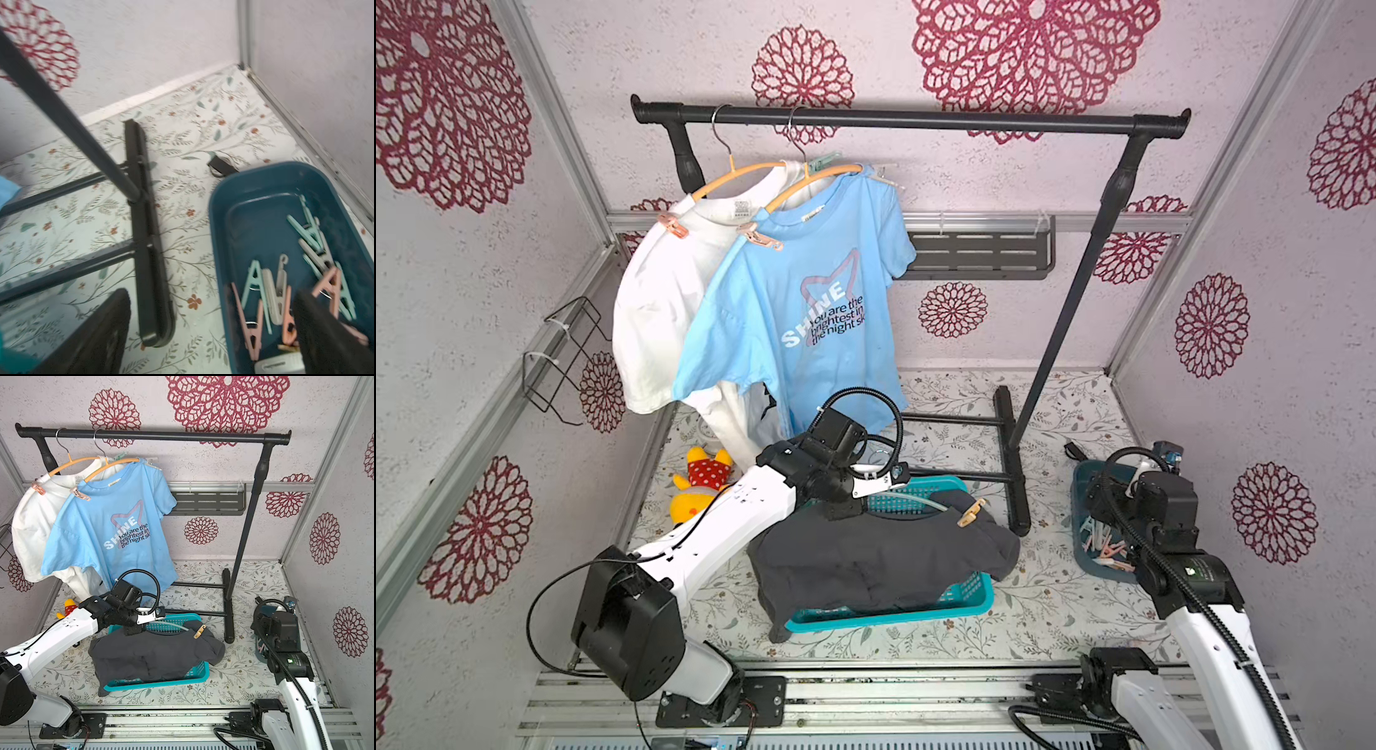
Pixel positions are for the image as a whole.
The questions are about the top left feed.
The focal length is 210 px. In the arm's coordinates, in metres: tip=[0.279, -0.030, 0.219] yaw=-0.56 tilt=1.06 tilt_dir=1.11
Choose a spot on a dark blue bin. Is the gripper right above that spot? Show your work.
Dark blue bin: pixel (239, 201)
Where the gripper would land: (242, 321)
Offset right in the picture ≈ 0.007 m
Offset up in the picture ≈ 0.155 m
Picture right, in the arm's axes = (cos(yaw), sin(yaw)) = (cos(-0.56), sin(-0.56)) = (0.847, -0.531)
Picture up, in the arm's axes = (-sin(yaw), cos(yaw)) = (0.531, 0.847)
Move = offset right · picture right + offset up · picture up = 0.007 · (0.847, -0.531) + 0.155 · (0.531, 0.847) = (0.088, 0.128) m
New position = tip + move = (0.279, -0.030) + (0.088, 0.128) = (0.367, 0.098) m
Distance to move = √(0.088² + 0.128²) = 0.155 m
Lined up (within 0.02 m)? 0.155 ≥ 0.02, so no
